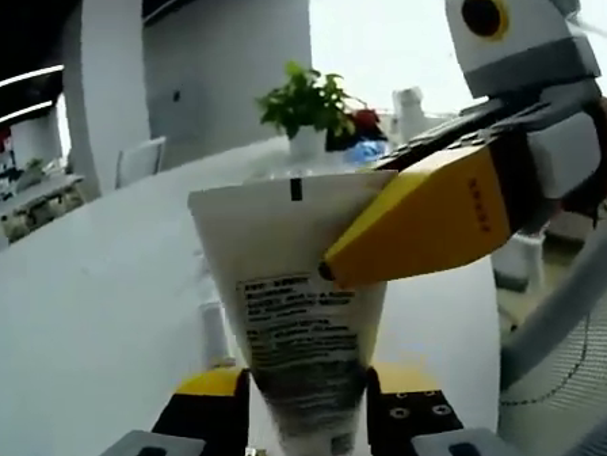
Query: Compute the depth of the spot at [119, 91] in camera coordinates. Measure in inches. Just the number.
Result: 79.8
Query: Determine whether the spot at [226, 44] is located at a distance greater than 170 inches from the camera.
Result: no
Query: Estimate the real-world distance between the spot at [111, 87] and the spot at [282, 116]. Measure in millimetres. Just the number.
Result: 2086
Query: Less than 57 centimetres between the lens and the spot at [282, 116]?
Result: no
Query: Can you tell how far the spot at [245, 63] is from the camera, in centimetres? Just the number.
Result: 236.6
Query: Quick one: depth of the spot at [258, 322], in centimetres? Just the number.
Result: 8.0
